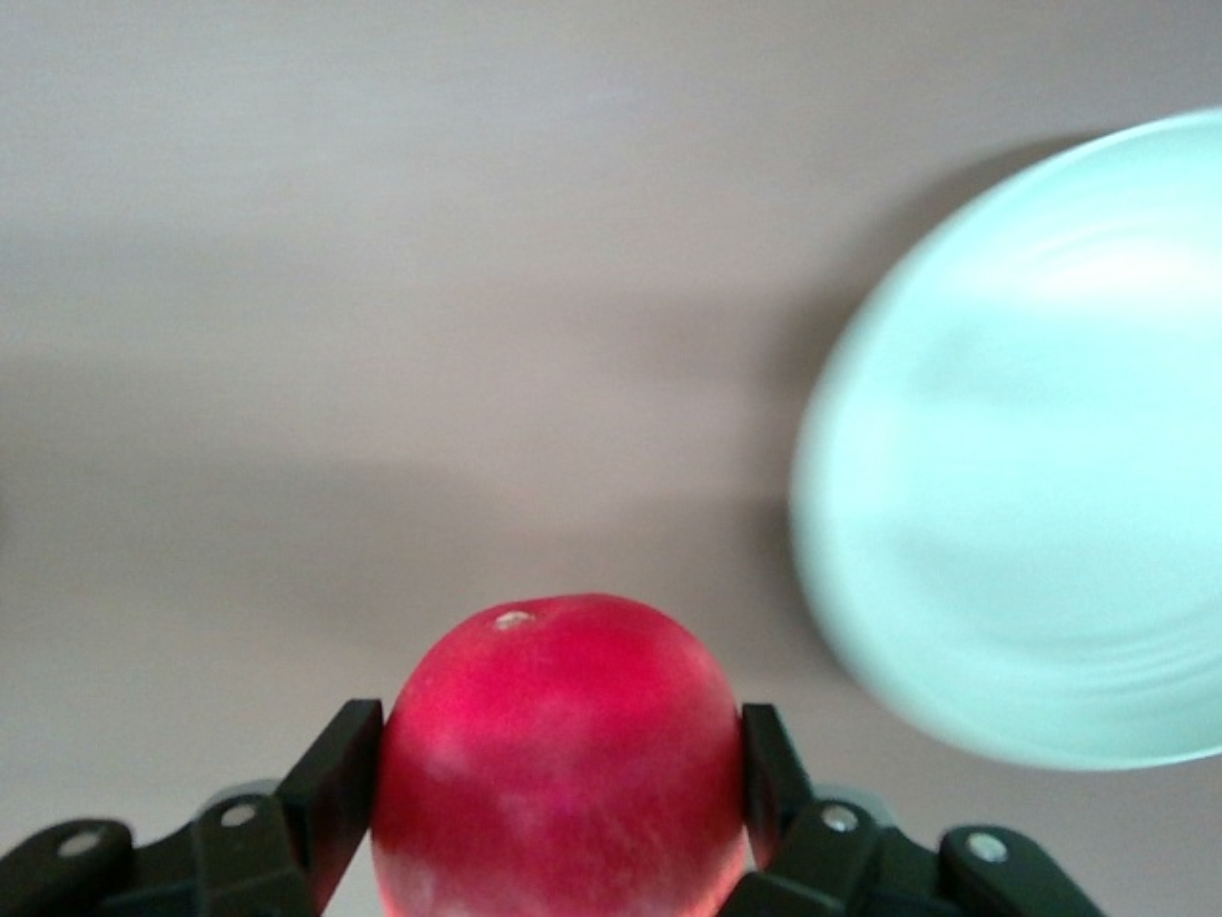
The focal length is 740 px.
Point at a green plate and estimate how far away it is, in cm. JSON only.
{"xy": [1007, 467], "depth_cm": 25.8}
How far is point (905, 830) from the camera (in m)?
0.314
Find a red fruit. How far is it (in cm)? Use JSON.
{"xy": [562, 765], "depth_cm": 12.4}
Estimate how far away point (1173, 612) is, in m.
0.272
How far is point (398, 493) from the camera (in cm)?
28.4
